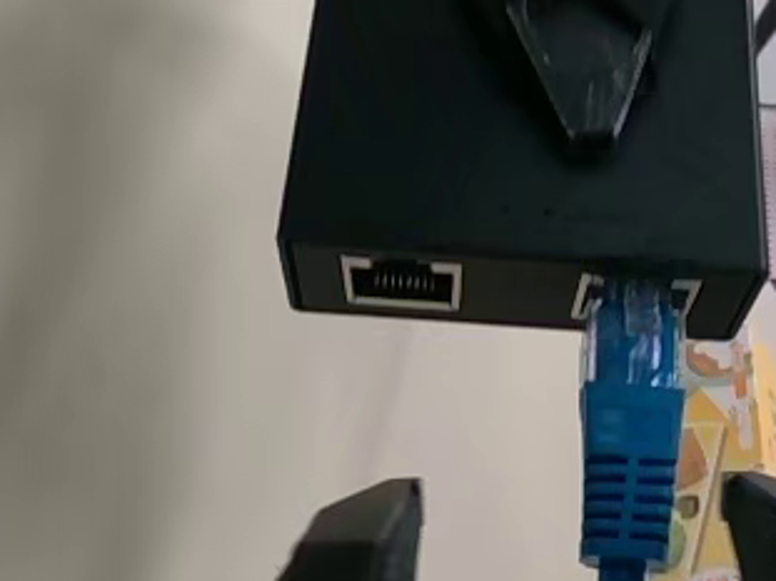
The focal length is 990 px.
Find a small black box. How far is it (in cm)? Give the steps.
Pixel: (435, 200)
Edges: (297, 126), (760, 159)
Apparent span = √((760 − 297)² + (159 − 126)²) = 464 px
True span ≈ 5.6 cm
Distance from the camera = focal length × true span / apparent span = 990 × 5.6 / 464 = 11.9 cm
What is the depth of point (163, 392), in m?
0.214
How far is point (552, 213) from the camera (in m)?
0.116
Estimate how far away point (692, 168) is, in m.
0.118
